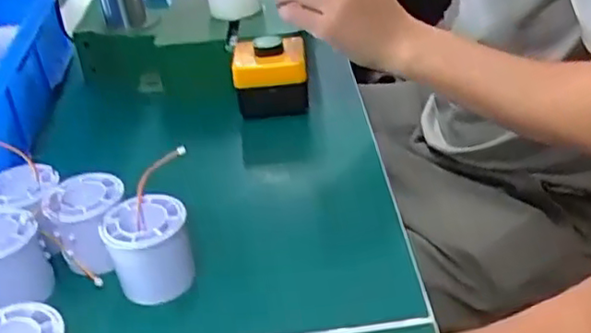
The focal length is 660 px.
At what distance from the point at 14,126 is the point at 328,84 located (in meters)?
0.29

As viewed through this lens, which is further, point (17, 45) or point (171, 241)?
point (17, 45)

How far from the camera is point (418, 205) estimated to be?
762mm

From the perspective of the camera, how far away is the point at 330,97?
0.62 metres

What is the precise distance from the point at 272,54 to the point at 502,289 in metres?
0.35

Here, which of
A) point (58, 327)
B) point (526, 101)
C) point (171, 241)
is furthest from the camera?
point (526, 101)

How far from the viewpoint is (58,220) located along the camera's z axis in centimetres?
45.3

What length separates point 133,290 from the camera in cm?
43.5

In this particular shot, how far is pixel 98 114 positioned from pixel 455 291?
17.38 inches

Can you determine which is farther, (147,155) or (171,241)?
(147,155)

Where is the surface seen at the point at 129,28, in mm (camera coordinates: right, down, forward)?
(-177, -148, 713)

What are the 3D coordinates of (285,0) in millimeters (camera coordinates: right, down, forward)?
(-9, -148, 593)

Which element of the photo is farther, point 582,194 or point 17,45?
point 582,194

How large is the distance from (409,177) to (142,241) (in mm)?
452

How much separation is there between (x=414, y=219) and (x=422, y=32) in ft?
0.85

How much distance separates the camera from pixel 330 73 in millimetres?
625

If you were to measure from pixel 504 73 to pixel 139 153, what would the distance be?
15.84 inches

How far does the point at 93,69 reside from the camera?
0.74 m

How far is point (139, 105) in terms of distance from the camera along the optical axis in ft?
2.42

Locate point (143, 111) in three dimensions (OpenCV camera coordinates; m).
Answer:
(-0.168, -0.061, 0.737)

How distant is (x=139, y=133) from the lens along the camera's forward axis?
2.443 ft

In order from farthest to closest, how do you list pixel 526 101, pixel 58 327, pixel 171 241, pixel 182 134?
pixel 182 134 > pixel 526 101 > pixel 171 241 > pixel 58 327

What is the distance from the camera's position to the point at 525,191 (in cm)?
75.0
